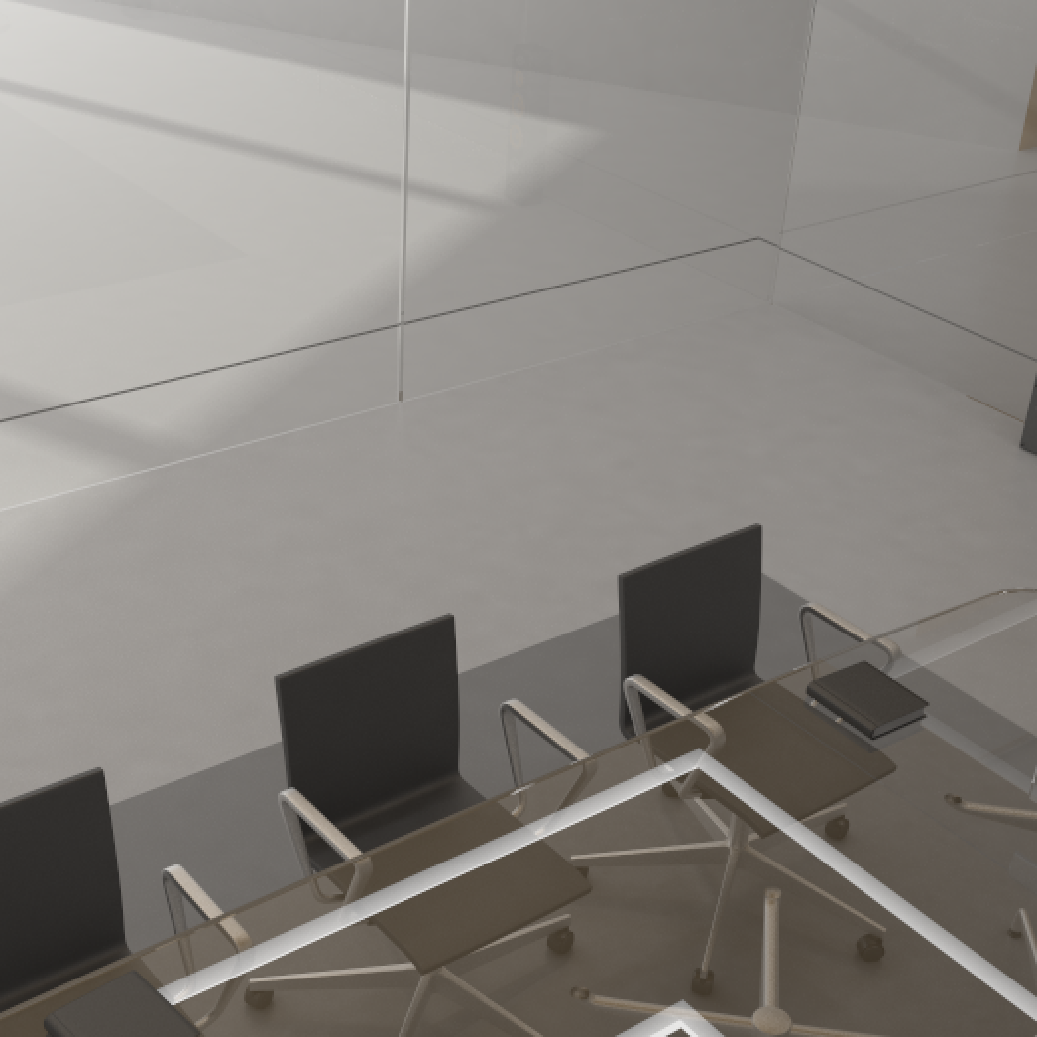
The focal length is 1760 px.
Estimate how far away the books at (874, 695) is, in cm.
351.2
